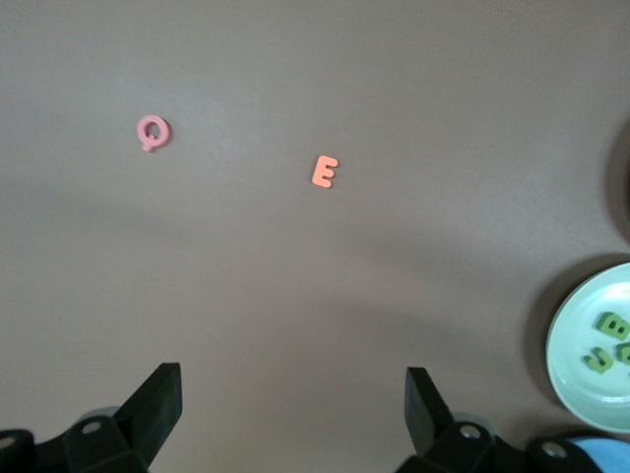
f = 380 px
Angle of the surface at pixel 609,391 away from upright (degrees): 87 degrees
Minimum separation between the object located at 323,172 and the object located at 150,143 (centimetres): 16 cm
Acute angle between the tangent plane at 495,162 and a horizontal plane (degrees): 0 degrees
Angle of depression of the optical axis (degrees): 82 degrees
